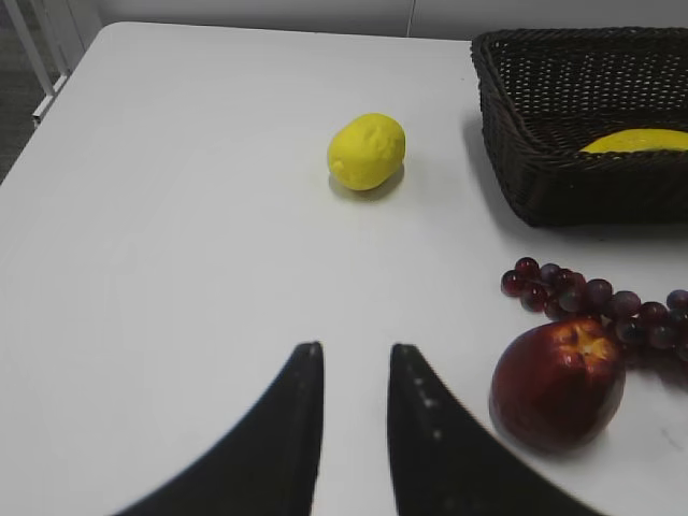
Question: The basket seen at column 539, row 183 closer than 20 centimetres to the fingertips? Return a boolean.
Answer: False

